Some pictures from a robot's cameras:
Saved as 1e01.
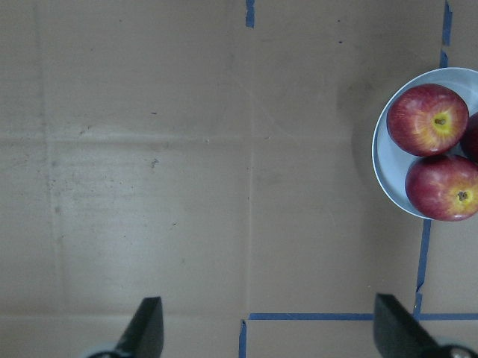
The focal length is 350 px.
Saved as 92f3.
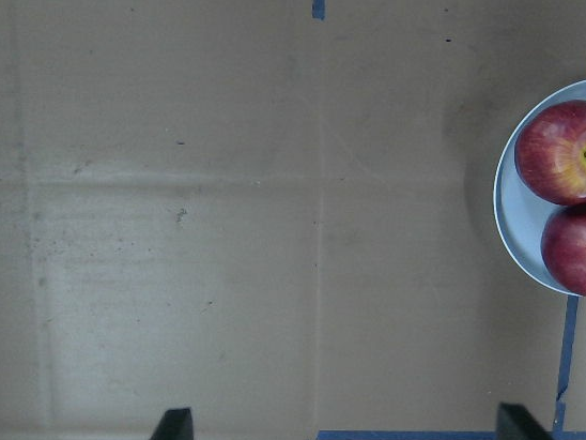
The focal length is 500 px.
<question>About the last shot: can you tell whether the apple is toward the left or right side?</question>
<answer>right</answer>
